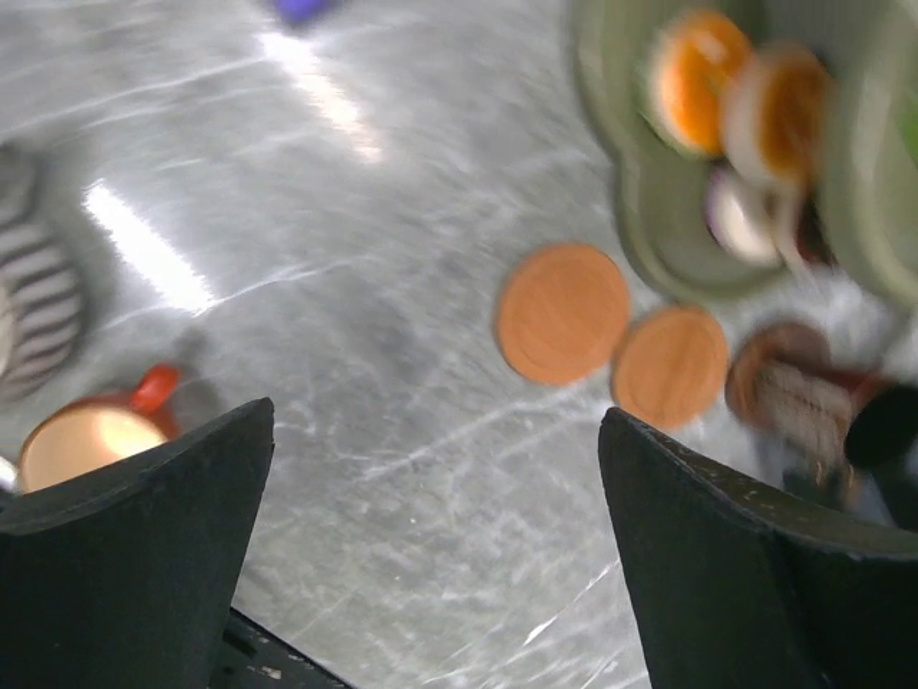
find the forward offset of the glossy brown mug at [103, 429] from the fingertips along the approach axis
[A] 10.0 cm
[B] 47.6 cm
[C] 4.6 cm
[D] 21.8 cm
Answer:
C
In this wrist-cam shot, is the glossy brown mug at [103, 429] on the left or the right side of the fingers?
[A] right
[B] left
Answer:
B
